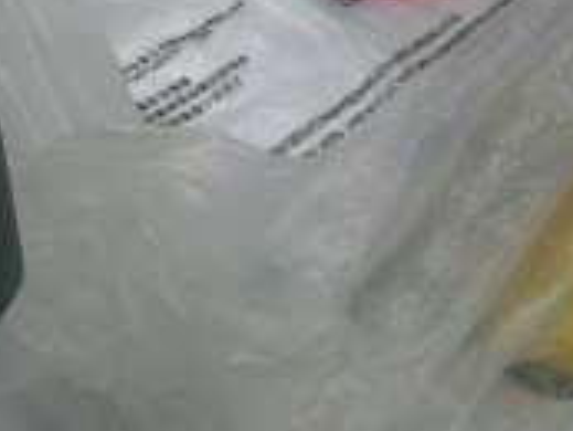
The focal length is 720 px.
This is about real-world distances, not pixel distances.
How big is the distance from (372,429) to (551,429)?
2.59 inches

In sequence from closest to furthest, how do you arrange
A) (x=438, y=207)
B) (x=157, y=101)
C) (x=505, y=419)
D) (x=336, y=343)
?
(x=336, y=343) < (x=438, y=207) < (x=505, y=419) < (x=157, y=101)

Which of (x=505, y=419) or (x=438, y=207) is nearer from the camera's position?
(x=438, y=207)

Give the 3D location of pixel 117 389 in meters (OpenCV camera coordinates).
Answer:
(-0.026, 0.027, 0.114)

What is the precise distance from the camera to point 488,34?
14.3 centimetres

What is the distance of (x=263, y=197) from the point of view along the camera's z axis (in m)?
0.11

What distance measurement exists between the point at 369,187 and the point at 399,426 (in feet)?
0.13

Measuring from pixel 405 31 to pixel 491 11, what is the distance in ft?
0.12

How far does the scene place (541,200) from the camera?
5.42 inches

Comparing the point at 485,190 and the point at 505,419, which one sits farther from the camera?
the point at 505,419

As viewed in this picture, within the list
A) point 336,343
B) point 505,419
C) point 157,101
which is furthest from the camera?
point 157,101

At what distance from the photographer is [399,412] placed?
0.378ft

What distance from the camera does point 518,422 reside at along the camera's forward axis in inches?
6.16

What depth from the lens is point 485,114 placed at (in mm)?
138

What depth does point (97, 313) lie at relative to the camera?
10.9cm

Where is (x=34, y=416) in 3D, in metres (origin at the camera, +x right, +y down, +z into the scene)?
(-0.048, 0.038, 0.140)

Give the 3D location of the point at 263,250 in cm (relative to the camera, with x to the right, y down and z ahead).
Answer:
(-0.3, 0.5, 10.9)

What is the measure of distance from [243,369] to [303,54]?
0.14m

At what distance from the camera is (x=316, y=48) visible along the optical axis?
0.22m

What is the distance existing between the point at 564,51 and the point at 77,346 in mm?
114

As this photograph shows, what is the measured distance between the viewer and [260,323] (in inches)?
4.00

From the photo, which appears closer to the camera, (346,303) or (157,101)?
(346,303)
